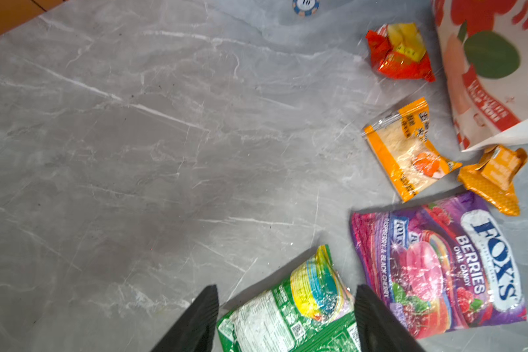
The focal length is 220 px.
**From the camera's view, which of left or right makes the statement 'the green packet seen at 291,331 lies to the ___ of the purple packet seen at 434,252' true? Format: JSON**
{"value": "left"}

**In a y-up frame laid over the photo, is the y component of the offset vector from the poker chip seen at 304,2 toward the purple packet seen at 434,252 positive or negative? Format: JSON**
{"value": "negative"}

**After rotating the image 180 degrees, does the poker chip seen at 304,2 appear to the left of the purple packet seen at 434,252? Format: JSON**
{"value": "no"}

